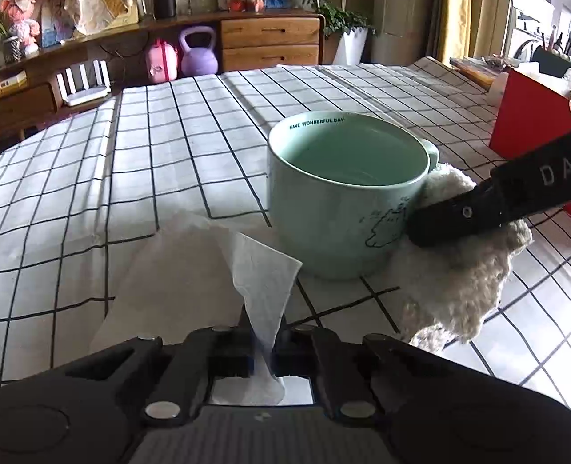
**Question:** Give the pixel coordinates of the mug. Format: JSON
**Answer:** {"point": [347, 198]}

**Question:** How far does the spot at pixel (12, 30) lie from the point of view of this shot? Report lengths in cm. Format: JSON
**Answer:** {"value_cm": 100.8}

**Question:** How far from the camera would you say the red box is? Report lengths in cm. Format: JSON
**Answer:** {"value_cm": 27.9}

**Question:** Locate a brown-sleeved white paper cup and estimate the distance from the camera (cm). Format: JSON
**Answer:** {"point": null, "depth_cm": null}

**Question:** Which of these is closer to the viewer: the checked cloth seen at (139, 167) or the spot at pixel (337, 232)? Format: JSON
**Answer:** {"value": "spot at pixel (337, 232)"}

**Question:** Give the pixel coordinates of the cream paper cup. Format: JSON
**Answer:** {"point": null}

